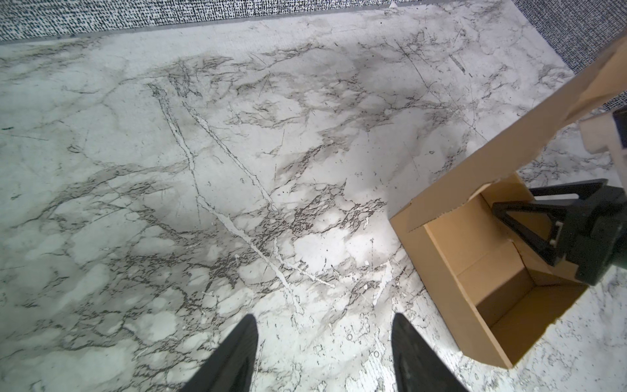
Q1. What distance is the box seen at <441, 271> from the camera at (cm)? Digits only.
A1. 21.3

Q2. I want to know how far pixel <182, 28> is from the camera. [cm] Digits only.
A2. 30.4

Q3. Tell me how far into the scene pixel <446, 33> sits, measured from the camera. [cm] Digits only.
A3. 42.4

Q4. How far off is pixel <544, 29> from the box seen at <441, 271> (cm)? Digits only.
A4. 70.0

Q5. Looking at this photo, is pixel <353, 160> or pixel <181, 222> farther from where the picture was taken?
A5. pixel <353, 160>

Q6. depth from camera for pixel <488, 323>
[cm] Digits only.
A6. 24.9

